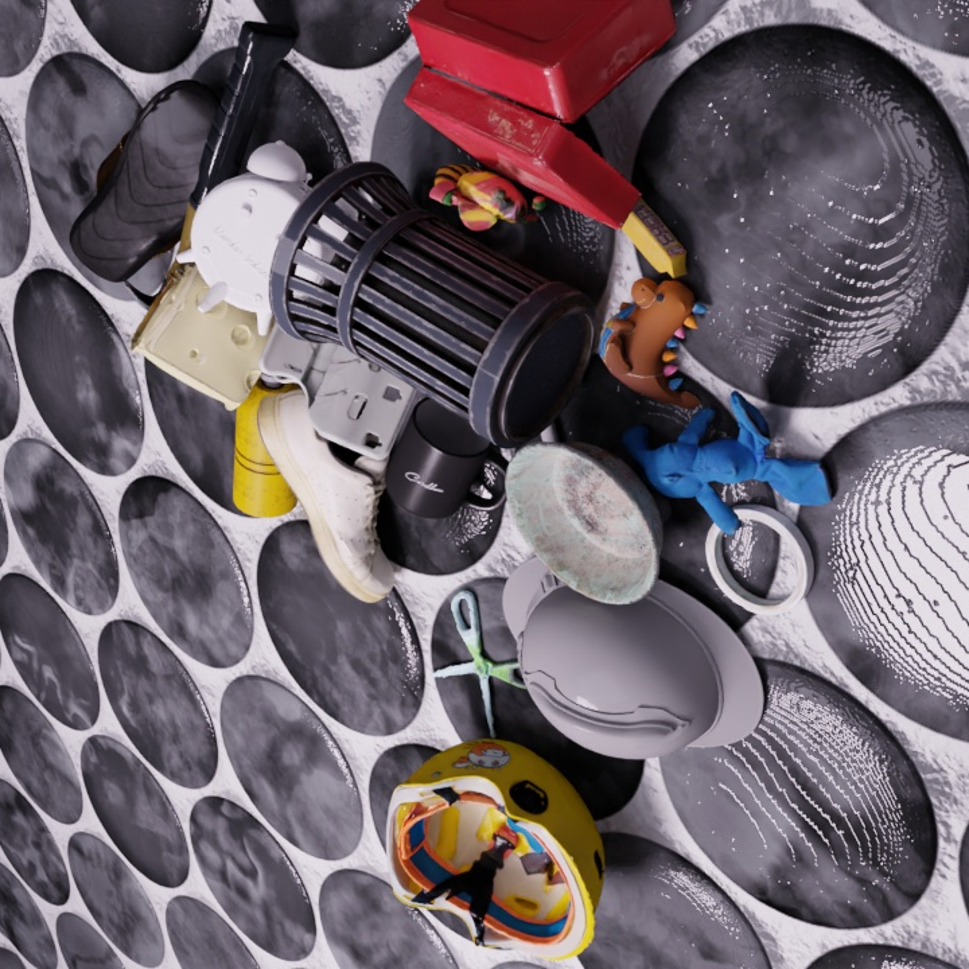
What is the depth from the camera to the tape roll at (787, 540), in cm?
99.3
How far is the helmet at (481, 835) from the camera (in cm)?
123.4
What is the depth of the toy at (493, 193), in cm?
98.5
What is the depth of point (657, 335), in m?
0.926
